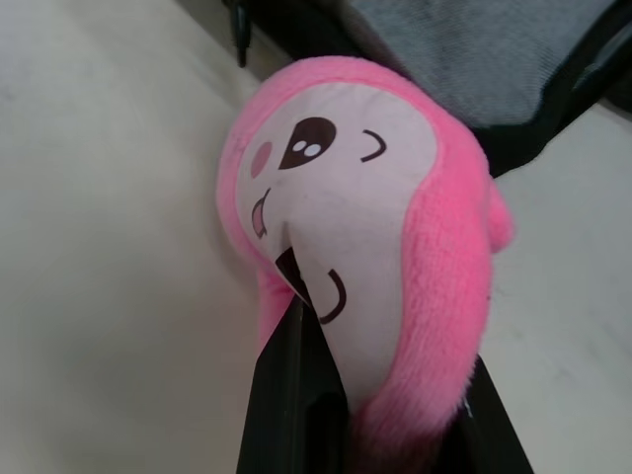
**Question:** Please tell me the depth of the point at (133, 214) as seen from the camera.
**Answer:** 4.7 in

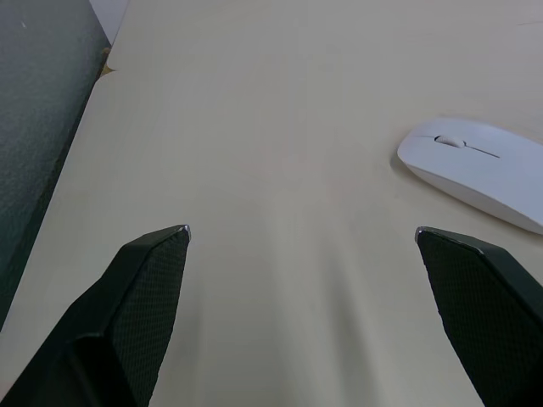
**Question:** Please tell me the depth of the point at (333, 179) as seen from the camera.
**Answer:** 8.9 in

